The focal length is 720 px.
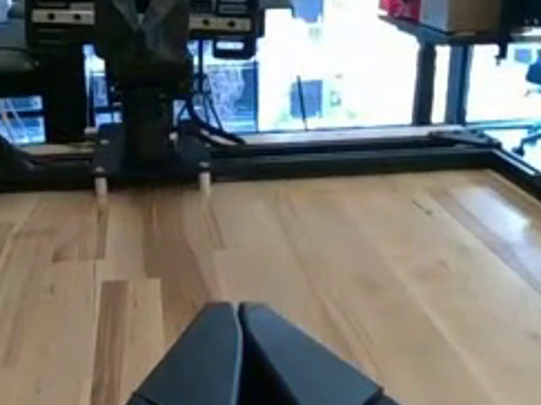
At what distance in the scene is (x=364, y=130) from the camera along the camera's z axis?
921mm

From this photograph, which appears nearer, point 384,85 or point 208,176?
point 208,176

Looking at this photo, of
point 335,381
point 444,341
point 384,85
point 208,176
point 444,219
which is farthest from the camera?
point 384,85

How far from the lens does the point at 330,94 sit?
3.60 meters

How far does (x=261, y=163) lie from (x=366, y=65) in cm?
291.0

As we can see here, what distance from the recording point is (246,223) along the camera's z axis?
2.165 feet

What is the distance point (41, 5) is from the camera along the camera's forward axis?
553 millimetres

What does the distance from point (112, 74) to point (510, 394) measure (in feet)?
1.50

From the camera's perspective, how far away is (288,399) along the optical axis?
7.5 centimetres

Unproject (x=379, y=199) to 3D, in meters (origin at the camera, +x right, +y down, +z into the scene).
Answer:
(0.103, -0.003, 0.721)

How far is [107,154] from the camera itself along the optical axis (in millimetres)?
759

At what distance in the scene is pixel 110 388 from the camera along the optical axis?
16.19 inches

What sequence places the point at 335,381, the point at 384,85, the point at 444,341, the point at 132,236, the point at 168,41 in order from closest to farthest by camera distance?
the point at 335,381 → the point at 444,341 → the point at 168,41 → the point at 132,236 → the point at 384,85

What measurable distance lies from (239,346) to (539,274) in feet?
1.71

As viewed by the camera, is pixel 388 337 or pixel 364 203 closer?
pixel 388 337

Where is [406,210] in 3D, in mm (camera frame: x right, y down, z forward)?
(124, 8, 695)

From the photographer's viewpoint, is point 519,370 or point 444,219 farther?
point 444,219

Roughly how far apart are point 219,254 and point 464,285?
188 millimetres

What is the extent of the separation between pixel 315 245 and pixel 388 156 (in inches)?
8.93

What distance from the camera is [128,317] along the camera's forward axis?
49.1 cm

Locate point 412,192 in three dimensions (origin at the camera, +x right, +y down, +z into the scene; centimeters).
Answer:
(13.9, -1.0, 74.2)

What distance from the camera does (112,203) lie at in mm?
700

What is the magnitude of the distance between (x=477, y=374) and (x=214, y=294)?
186mm
